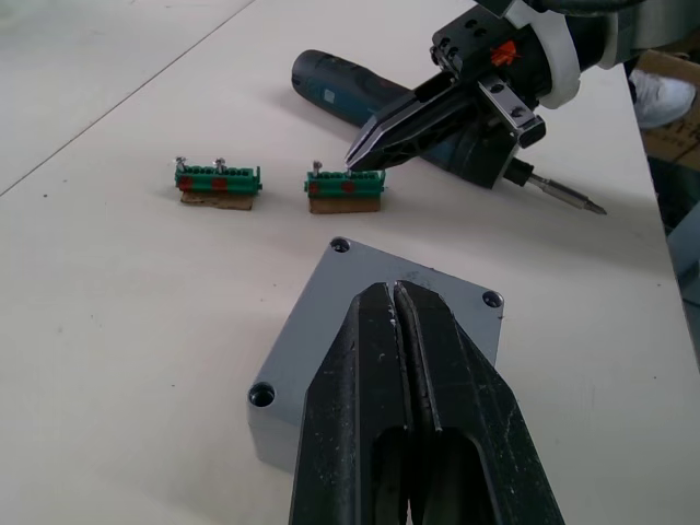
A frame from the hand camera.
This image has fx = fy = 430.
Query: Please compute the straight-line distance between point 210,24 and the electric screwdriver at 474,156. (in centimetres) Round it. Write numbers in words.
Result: Twenty-eight centimetres
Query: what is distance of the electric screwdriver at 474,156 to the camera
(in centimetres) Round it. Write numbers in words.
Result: Twenty-seven centimetres
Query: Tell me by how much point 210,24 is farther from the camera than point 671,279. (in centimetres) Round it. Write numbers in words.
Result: Thirteen centimetres
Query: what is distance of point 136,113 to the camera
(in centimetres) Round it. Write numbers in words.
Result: Thirty centimetres
